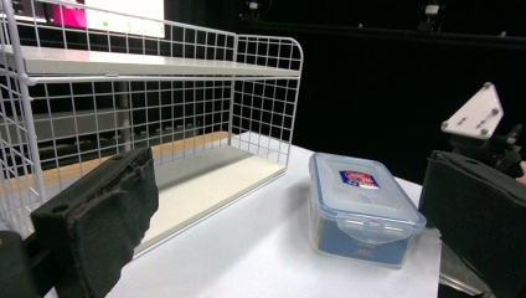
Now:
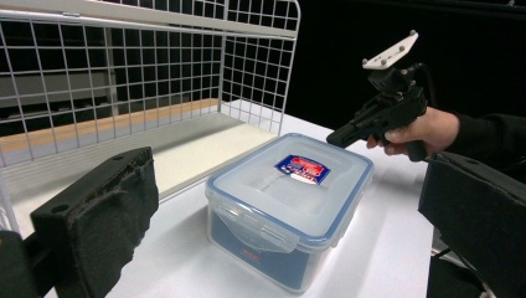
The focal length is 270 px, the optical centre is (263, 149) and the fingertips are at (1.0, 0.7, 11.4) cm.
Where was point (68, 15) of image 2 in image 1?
[109, 76]
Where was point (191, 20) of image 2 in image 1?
[204, 70]
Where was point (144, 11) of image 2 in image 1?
[166, 67]
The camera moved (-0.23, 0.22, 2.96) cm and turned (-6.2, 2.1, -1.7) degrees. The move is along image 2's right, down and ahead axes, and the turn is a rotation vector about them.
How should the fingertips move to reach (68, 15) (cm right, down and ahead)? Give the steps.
In image 1: (109, 76)
Lens distortion: small
Corrected for the turn = (109, 76) rotated by (6.2, -2.1, 1.7) degrees = (92, 36)
Parallax in x = 92 - 68 = 24 px
Pixels from centre = 92 - 263 = -171 px
Depth = (focal length * move right - pixels from centre * move ahead) / parallax = (270 * (-0.23) - (-171) * 2.96) / 24 = (-62.1 - (-506.16)) / 24 = 444.06 / 24 = 18.5 cm
Right of the camera ~ -13.5 cm
Down from the camera ~ -9.3 cm
Offset = (right, down, depth) - fingertips = (-13.5, -9.3, 18.5) - (1.0, 0.7, 11.4) = (-14.5, -10.0, 7.1) cm
Between the fingers? no
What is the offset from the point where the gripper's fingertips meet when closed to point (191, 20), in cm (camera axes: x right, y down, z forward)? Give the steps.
In image 1: (204, 70)
Lens distortion: small, but the point shifts too little to triangulate reliably
Depth by eye ~ 26.0 cm
Right of the camera = (x - centre x) * depth / focal length = (191 - 263) * 26.0 / 270 = -6.9 cm
Down from the camera = (y - centre y) * depth / focal length = (20 - 149) * 26.0 / 270 = -12.4 cm
Offset = (right, down, depth) - fingertips = (-6.9, -12.4, 26.0) - (1.0, 0.7, 11.4) = (-7.9, -13.1, 14.6) cm
Between the fingers? no
